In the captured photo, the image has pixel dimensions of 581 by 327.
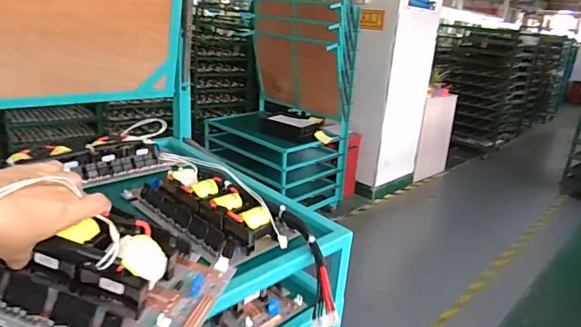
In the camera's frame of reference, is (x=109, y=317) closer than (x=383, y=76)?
Yes

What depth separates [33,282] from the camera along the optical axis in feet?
1.116

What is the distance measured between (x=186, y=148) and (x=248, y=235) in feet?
1.564

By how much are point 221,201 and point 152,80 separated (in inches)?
15.54

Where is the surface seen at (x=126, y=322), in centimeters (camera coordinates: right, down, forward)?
(-13.3, 13.1, 35.9)

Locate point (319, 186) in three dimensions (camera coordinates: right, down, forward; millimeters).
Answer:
(212, 156, 2754)

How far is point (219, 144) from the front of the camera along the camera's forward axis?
295.0 centimetres

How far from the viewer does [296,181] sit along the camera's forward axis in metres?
2.627

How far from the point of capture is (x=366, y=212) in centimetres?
286.6

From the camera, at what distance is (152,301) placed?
1.245 ft

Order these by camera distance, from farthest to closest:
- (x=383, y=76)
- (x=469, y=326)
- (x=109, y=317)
(x=383, y=76)
(x=469, y=326)
(x=109, y=317)

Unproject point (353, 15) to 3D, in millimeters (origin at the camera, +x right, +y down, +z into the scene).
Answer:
(389, -895, 2404)

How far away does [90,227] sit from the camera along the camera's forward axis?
39.4cm

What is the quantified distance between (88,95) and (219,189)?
14.36 inches

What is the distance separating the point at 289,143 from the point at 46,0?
6.571 ft

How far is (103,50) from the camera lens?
80.2 cm

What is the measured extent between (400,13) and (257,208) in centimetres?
243.4

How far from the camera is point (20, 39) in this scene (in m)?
0.718

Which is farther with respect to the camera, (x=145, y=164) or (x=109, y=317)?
(x=145, y=164)

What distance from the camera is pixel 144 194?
0.676 meters

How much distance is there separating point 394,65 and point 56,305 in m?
2.691

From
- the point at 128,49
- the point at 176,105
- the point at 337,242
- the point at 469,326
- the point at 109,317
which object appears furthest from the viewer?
the point at 469,326
